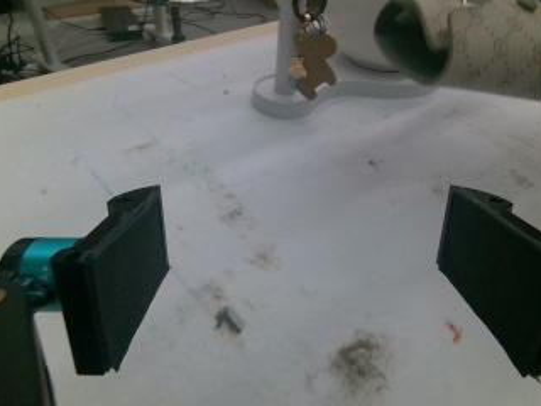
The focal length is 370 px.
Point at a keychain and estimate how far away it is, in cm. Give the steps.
Position in the image: (311, 71)
Edge pixels: (296, 49), (335, 49)
Size in the image = 335 - 296 = 39 px
Physical size ≈ 3.0 cm
Depth = focal length · physical size / size in the image = 370 · 3.0 / 39 = 28.5 cm
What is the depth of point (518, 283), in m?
0.075
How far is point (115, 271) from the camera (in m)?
0.075
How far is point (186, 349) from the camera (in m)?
0.172
